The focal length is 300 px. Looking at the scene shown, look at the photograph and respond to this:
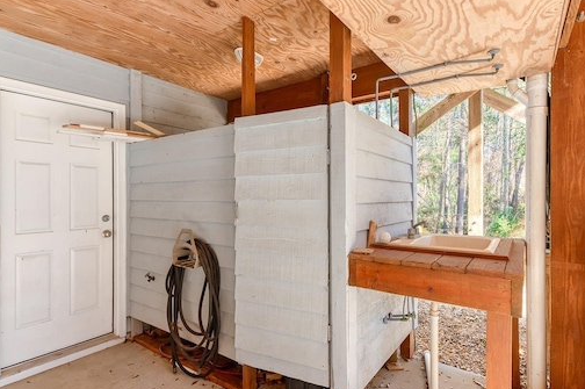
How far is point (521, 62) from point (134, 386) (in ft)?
10.8

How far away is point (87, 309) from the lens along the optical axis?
2.76 meters

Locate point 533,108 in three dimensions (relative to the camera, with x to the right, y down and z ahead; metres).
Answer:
(1.54, -0.55, 1.83)

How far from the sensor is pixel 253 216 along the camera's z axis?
184 centimetres

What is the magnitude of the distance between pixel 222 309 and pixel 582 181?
245cm

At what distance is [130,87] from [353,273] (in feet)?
9.16

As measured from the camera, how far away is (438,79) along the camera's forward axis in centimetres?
204

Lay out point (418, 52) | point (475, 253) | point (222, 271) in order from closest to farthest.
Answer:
point (475, 253), point (418, 52), point (222, 271)

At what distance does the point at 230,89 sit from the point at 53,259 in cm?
236

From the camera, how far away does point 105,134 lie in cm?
251

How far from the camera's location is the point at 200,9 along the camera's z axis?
79.0 inches

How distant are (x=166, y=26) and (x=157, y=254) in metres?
1.80

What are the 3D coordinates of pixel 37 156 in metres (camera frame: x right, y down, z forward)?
(-2.01, -0.30, 2.55)

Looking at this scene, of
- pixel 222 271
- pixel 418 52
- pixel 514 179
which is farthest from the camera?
pixel 514 179

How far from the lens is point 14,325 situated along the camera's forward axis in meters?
2.38

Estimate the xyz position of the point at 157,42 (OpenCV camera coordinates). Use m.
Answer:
(-1.04, -1.18, 2.48)

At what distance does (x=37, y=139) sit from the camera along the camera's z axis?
8.39ft

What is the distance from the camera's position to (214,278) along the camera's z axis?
2144 millimetres

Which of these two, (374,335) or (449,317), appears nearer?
(374,335)

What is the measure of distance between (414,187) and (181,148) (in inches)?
75.9

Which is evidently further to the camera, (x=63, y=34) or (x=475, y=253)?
(x=63, y=34)

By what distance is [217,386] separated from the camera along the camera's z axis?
6.98ft

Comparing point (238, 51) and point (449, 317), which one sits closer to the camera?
point (238, 51)
